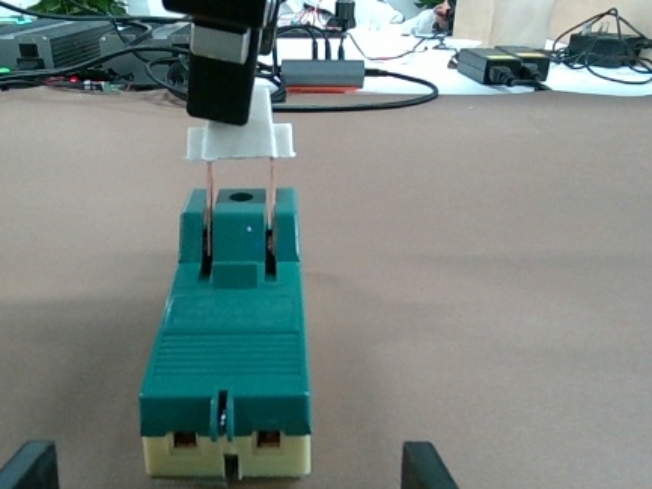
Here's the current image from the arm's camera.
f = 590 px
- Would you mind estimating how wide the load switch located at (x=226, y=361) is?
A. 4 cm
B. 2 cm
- A
